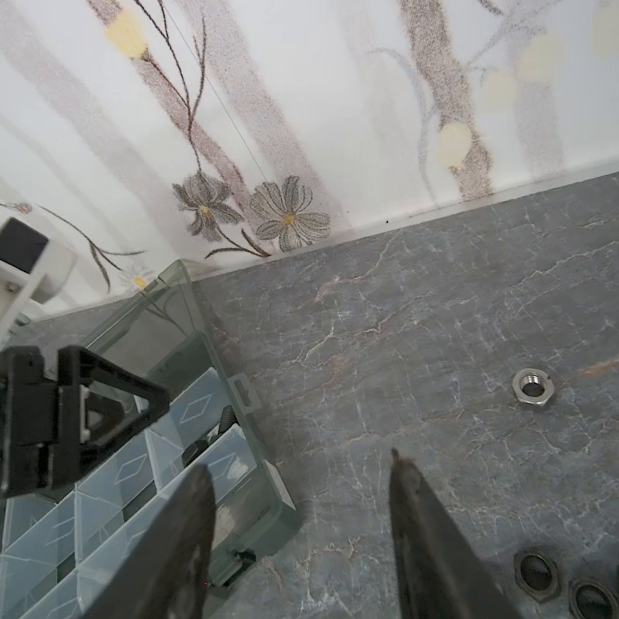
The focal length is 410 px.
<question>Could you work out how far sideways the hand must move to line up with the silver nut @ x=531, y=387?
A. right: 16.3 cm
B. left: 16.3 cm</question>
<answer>A. right: 16.3 cm</answer>
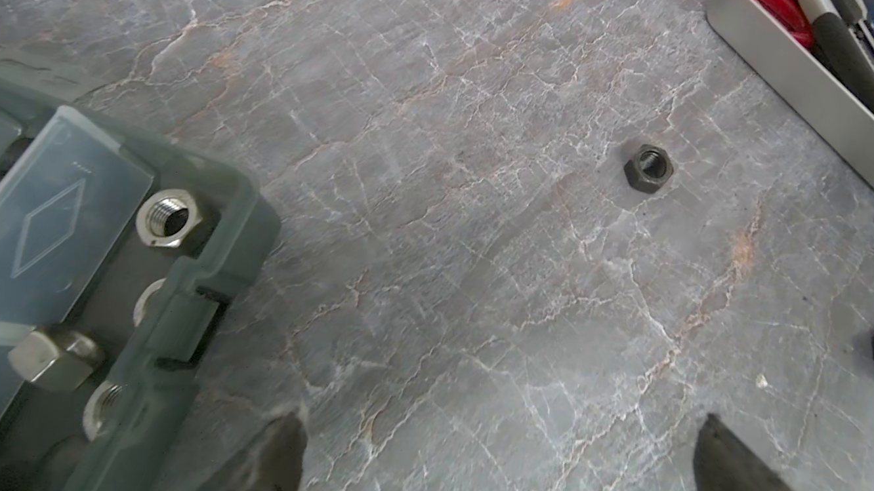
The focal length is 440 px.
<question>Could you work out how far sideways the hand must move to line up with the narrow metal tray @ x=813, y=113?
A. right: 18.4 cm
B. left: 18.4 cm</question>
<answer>A. right: 18.4 cm</answer>
